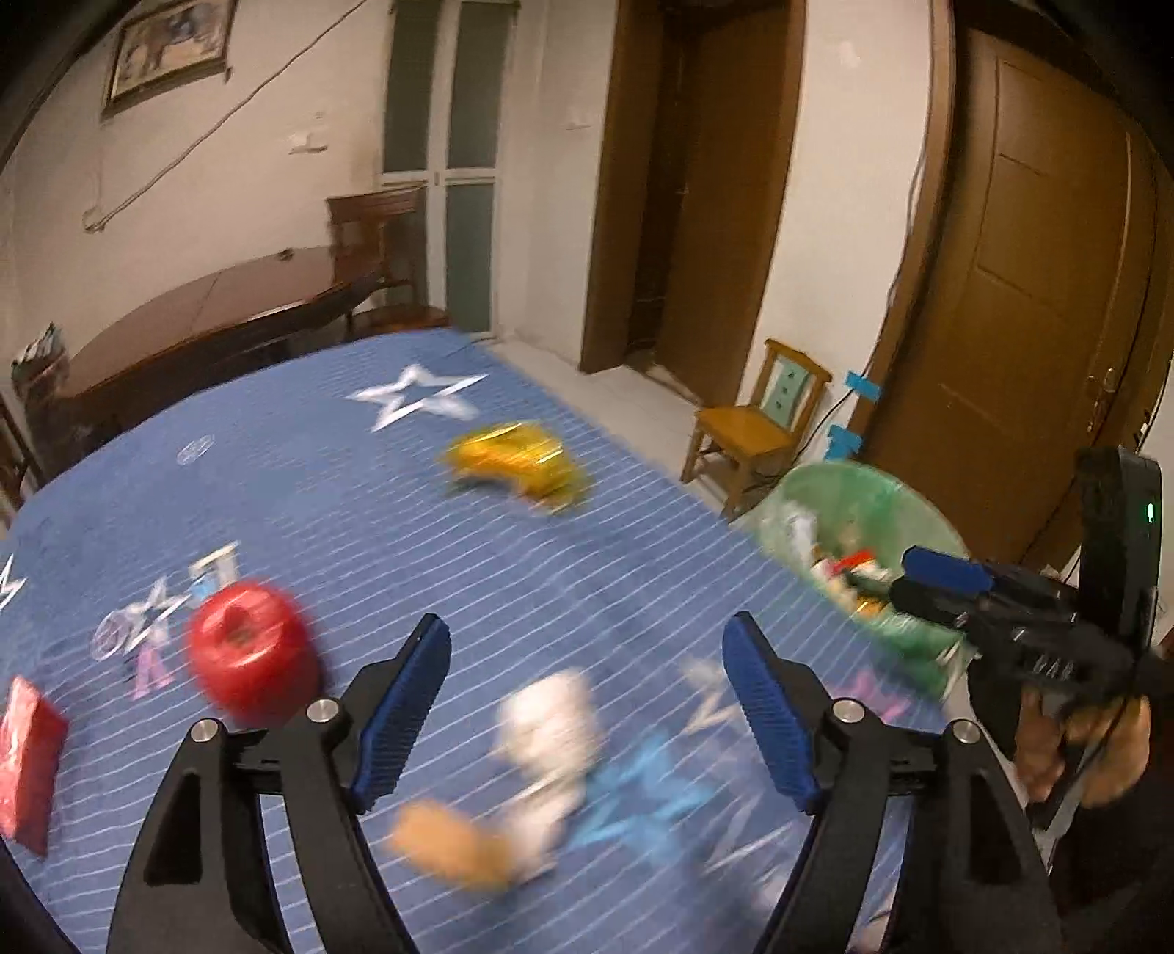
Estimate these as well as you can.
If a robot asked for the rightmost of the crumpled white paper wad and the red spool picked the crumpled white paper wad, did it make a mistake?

no

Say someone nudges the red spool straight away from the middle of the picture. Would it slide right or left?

left

